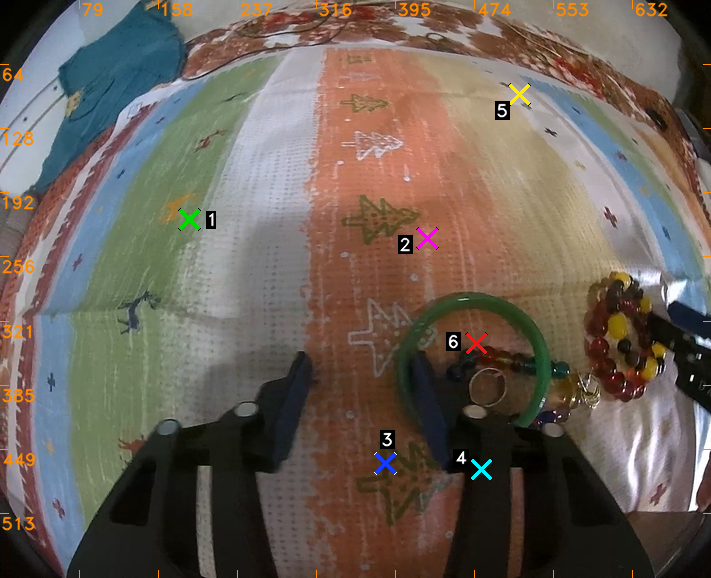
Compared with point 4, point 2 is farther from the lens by 9 cm.
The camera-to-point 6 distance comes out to 12 cm.
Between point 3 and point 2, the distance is 11 cm.
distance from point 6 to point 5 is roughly 34 cm
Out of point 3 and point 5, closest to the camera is point 3.
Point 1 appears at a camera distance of 15 cm.
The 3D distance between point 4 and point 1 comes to 19 cm.
